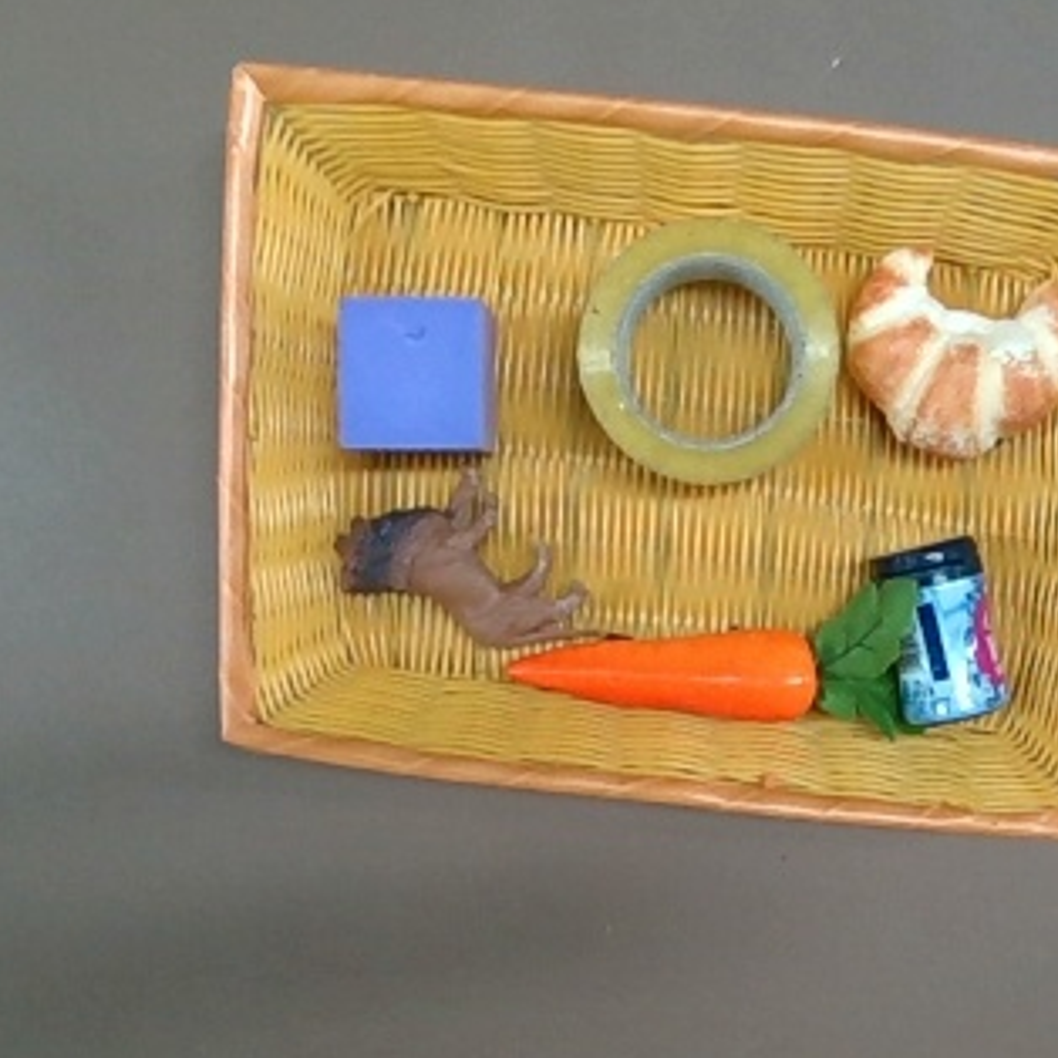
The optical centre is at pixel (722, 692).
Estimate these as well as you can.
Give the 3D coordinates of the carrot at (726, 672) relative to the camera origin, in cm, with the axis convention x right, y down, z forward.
0.2, -0.9, 58.6
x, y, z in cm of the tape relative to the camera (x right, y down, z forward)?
-1.1, -18.5, 54.7
